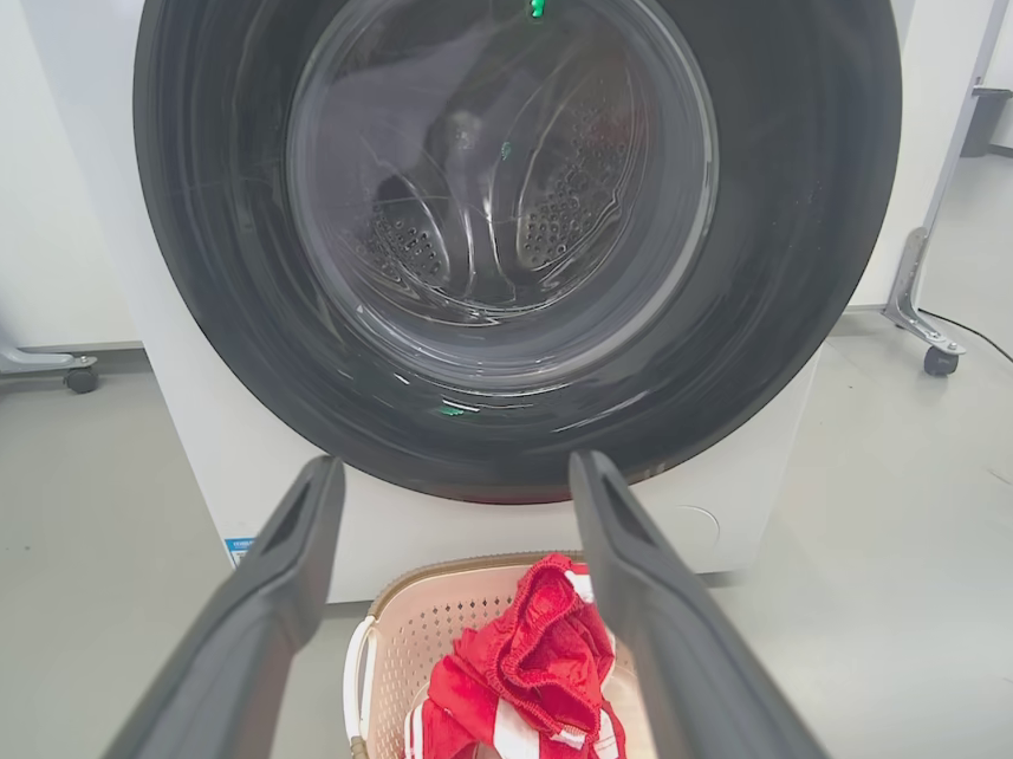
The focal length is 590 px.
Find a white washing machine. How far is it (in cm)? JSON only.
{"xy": [487, 180], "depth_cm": 45.8}
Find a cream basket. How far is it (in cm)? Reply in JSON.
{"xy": [450, 596], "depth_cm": 53.1}
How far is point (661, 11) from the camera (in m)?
0.37
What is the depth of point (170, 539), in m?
0.77
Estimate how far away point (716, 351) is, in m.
0.44
